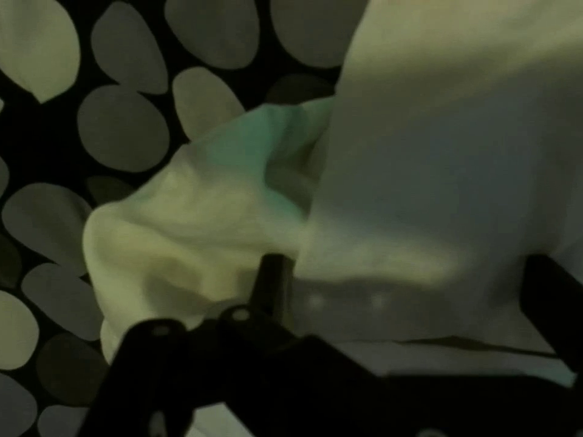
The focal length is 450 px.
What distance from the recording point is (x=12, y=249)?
264 mm

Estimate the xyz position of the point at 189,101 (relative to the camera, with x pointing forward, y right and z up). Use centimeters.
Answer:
(20.4, -4.5, 5.3)

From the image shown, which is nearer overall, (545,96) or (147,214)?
(545,96)

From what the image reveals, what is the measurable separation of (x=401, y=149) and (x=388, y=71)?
0.071 feet

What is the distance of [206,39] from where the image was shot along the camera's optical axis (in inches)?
7.40

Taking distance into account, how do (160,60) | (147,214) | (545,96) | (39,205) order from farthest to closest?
(39,205) → (160,60) → (147,214) → (545,96)

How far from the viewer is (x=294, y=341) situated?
0.318ft

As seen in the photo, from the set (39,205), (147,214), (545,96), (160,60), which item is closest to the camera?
(545,96)

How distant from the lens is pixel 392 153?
124 mm

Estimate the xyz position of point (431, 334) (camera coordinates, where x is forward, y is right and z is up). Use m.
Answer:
(0.155, 0.050, -0.041)

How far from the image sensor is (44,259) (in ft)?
0.860

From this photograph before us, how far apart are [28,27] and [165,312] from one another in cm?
15.5

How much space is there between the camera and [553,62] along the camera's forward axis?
11.2cm

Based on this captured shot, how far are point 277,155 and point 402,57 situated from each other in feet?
0.158

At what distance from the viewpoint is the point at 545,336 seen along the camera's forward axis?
0.460 feet

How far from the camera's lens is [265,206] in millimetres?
128

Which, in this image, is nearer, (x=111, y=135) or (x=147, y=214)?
(x=147, y=214)

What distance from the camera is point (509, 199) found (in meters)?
0.131

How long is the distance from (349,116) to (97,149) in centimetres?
15.0

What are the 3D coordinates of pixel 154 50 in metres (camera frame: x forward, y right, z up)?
(0.200, -0.060, 0.074)

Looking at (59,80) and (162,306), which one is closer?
(162,306)

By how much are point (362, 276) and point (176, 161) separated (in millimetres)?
68

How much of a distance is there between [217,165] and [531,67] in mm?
87
